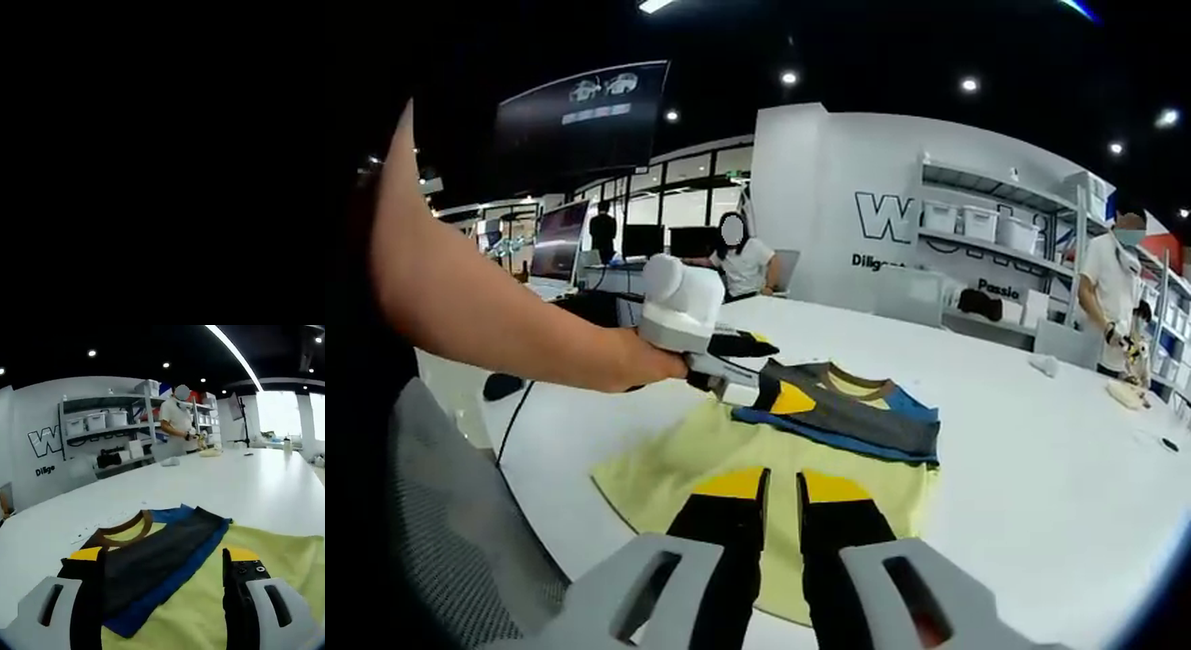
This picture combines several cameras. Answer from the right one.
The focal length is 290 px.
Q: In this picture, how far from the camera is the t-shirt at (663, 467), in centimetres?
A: 28.2 centimetres
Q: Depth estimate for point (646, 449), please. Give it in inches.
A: 12.0 inches
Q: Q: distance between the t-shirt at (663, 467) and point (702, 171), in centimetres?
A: 419.0 centimetres
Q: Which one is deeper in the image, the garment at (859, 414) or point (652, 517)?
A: the garment at (859, 414)
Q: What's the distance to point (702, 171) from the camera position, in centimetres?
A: 348.6 centimetres
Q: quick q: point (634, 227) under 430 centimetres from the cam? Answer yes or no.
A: yes
